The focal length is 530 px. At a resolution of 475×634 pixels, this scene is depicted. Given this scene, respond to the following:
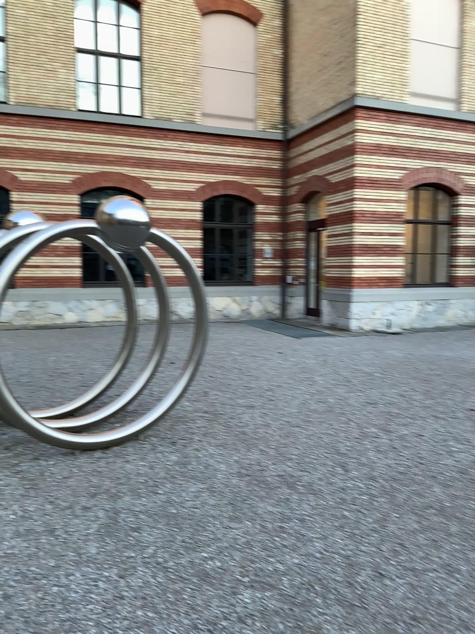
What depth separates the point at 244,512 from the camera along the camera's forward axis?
3408 millimetres

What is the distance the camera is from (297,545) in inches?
119

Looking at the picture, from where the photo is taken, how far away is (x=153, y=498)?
3.60m

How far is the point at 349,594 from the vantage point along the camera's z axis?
8.53 ft

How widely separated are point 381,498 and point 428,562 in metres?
0.76

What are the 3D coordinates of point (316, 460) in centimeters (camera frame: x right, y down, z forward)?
(65, 122, 428)

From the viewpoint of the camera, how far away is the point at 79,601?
252 cm

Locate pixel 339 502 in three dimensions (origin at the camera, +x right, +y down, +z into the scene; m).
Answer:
(0.69, 1.30, 3.56)

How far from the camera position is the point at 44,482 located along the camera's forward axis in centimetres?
382

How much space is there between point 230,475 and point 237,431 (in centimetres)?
96

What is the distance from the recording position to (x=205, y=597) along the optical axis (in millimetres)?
2562

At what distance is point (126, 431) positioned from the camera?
4.79 meters

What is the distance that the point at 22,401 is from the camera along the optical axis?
4.96 meters

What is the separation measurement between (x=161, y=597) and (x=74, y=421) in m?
2.56

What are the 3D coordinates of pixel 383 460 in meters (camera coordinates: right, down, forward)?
(1.19, 1.22, 4.28)
